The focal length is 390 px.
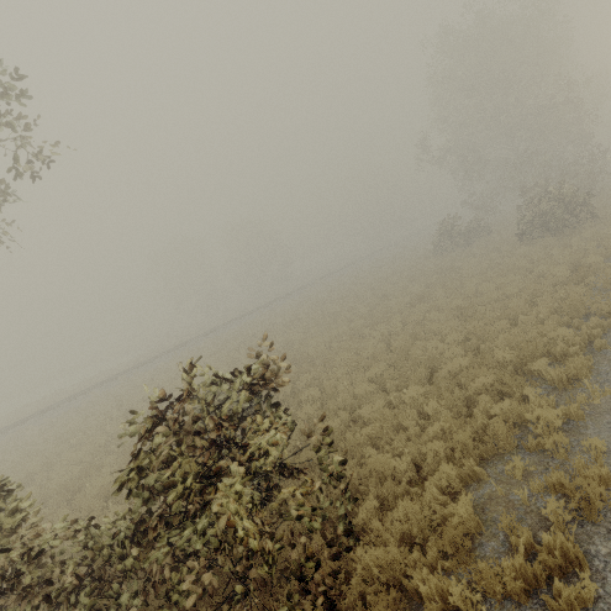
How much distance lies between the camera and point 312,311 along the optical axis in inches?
1141

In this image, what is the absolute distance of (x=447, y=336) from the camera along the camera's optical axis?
12.7 metres

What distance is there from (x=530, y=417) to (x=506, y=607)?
127 inches

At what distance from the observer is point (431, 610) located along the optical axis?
4.54m

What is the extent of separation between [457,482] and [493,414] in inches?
72.1

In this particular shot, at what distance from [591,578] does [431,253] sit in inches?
1266

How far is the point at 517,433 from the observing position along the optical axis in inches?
264

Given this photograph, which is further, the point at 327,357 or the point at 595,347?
the point at 327,357

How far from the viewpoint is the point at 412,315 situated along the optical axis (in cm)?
1630

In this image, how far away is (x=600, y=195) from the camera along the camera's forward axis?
2923 centimetres

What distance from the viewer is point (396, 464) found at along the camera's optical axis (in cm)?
734

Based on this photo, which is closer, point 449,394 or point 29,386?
point 449,394

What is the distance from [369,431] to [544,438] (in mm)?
3639

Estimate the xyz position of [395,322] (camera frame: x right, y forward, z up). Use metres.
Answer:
(3.90, 16.68, -0.74)

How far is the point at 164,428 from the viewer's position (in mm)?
5438

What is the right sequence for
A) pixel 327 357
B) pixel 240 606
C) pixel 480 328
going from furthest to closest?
pixel 327 357 → pixel 480 328 → pixel 240 606

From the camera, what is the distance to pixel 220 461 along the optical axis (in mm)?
5605

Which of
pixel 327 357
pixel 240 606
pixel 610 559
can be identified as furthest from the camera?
pixel 327 357

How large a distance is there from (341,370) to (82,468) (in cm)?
1051

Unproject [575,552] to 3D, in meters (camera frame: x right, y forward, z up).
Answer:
(3.12, 4.40, -2.84)

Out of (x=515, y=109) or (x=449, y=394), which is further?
(x=515, y=109)

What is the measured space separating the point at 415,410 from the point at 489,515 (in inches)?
135

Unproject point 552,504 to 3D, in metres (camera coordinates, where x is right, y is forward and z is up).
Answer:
(3.24, 5.01, -2.60)
